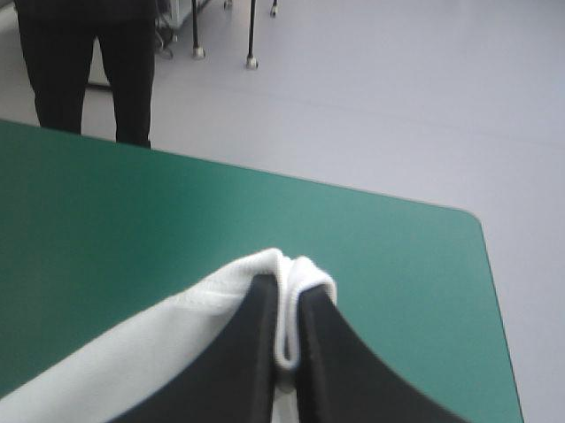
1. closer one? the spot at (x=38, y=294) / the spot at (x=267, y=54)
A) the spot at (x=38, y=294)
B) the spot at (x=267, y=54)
A
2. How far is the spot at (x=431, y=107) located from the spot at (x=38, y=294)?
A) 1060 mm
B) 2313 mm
B
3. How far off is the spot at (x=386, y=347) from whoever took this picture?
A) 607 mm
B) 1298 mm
A
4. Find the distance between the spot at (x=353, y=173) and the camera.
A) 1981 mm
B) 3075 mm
A
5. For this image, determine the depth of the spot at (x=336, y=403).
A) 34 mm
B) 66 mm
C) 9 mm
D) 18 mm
B
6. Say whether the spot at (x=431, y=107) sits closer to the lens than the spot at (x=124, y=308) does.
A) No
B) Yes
A
